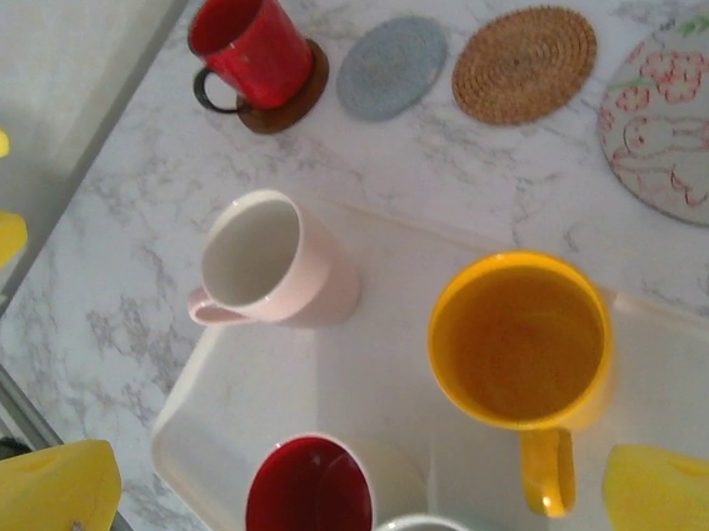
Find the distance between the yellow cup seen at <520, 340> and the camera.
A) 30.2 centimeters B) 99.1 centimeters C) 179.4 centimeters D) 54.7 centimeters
A)
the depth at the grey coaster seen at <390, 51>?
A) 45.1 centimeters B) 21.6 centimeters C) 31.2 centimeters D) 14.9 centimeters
A)
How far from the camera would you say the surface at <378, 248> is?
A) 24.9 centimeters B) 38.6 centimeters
B)
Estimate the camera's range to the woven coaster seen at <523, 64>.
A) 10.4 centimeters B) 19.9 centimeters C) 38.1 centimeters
C)
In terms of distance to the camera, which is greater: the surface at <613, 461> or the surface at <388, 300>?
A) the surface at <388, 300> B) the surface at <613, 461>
A)
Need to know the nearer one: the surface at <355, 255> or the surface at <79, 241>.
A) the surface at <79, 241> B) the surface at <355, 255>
B)
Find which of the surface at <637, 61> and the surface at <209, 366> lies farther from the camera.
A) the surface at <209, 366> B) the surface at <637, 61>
A)
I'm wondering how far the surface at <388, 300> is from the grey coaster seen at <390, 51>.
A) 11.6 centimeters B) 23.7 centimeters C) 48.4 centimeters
B)
